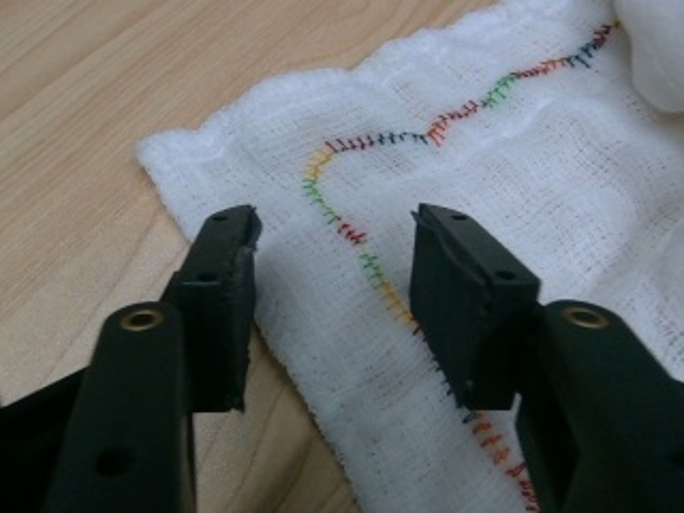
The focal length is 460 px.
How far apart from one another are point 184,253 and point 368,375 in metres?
0.054

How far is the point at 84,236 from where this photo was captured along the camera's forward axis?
4.47 inches

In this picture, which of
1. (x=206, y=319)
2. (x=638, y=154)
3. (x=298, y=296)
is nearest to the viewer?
(x=206, y=319)

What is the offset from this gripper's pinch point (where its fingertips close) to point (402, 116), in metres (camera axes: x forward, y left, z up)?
(0.010, -0.015, 0.043)

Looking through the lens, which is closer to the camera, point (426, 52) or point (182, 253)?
point (182, 253)

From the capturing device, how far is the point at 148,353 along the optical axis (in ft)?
0.204

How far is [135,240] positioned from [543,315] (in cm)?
9.4

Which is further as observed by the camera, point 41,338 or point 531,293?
point 41,338

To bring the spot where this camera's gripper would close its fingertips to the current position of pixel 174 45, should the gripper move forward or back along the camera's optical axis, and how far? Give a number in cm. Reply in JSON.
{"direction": "forward", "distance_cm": 2.8}

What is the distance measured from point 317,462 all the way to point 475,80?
106 mm

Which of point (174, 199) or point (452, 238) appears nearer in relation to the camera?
point (452, 238)

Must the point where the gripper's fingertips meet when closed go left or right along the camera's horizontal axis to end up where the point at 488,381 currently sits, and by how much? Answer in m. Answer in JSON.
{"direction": "right", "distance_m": 0.023}

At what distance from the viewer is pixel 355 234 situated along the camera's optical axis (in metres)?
0.103

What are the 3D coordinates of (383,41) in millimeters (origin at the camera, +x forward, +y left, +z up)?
(144, -13, 66)

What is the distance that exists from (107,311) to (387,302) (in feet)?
0.217

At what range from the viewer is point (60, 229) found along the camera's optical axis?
114 mm

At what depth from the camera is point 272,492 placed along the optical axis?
0.305 ft

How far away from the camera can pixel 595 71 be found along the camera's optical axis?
144 mm

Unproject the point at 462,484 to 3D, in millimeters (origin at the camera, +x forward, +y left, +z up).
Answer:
(86, -22, -41)

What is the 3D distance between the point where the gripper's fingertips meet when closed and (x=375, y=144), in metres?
0.035

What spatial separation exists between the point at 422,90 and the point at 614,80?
0.061m

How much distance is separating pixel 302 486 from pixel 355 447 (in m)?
0.016

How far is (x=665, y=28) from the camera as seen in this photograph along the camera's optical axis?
0.131m

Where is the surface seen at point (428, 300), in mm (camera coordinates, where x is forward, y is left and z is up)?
(91, -16, -8)

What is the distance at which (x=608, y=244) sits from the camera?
111 millimetres

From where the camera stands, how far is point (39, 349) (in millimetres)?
102

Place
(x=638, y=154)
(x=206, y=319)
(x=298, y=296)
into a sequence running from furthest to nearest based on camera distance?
(x=638, y=154), (x=298, y=296), (x=206, y=319)
